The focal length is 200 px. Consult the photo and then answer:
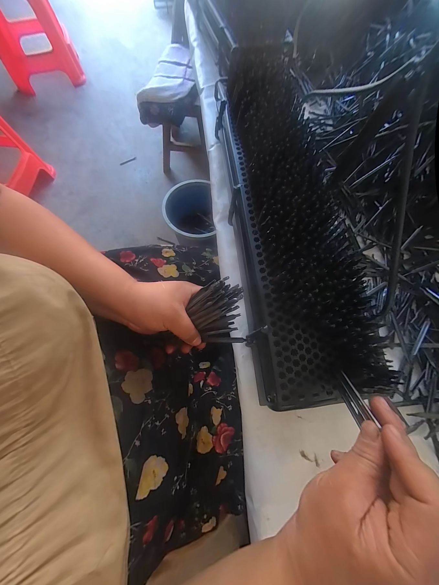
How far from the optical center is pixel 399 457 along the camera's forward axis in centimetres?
13.1

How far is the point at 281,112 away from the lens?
329mm

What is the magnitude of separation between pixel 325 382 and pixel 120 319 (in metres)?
0.26

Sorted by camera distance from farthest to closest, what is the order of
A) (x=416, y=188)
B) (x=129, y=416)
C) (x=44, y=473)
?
(x=416, y=188) > (x=129, y=416) > (x=44, y=473)

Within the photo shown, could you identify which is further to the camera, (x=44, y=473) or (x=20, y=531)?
(x=44, y=473)

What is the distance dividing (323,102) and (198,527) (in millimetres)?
879

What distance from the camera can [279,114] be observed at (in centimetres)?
32.7

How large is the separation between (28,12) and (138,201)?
3.712 ft

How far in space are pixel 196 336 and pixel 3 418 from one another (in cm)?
17.2

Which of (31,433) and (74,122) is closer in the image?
(31,433)

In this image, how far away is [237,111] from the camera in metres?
0.36

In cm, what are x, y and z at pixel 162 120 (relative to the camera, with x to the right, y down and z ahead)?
(-22.0, -66.2, 78.7)

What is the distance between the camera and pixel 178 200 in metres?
0.78

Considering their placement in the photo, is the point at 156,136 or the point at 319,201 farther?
the point at 156,136

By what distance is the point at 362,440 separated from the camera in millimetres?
158

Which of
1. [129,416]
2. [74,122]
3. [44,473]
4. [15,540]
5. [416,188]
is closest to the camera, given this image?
[15,540]

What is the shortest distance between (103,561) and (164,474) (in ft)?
0.31

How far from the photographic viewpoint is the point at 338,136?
16.94 inches

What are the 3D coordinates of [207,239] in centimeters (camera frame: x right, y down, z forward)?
(-4.2, -18.2, 69.3)

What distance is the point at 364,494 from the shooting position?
136 millimetres

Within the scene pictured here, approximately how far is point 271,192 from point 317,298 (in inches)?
6.06

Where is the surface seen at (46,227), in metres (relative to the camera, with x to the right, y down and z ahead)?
(-0.217, -0.082, 0.257)

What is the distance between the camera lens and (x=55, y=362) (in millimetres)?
170
